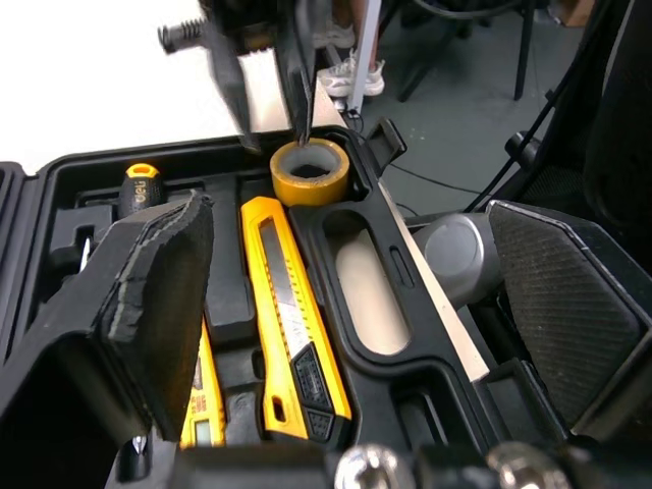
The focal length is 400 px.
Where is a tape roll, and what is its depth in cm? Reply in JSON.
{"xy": [311, 172], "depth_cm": 26.1}
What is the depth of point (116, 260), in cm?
6.2
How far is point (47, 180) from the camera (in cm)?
23.9
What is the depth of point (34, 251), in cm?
21.2
